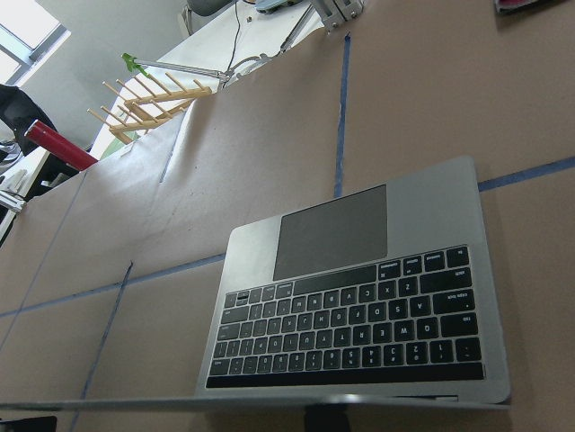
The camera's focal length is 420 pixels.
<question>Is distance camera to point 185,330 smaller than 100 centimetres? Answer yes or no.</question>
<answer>Yes.</answer>
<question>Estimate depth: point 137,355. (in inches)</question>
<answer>21.7 inches.</answer>
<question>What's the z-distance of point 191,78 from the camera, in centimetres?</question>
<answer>119.4 centimetres.</answer>
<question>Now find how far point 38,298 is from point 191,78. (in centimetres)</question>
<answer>69.7 centimetres.</answer>
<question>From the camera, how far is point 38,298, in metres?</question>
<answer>0.870 metres.</answer>
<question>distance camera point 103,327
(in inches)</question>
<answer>25.4 inches.</answer>
